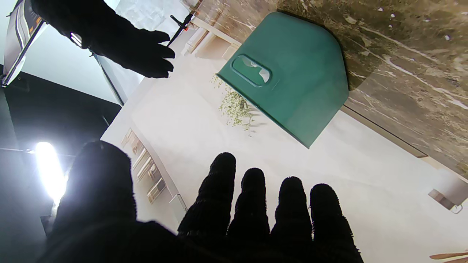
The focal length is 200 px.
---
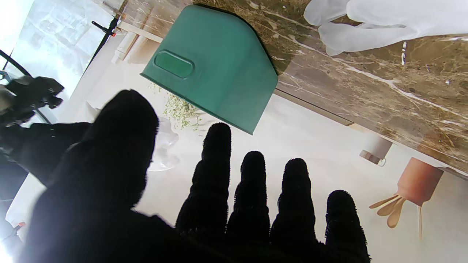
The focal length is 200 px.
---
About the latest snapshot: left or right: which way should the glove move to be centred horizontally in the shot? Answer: Left.
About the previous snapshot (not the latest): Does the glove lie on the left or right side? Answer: Left.
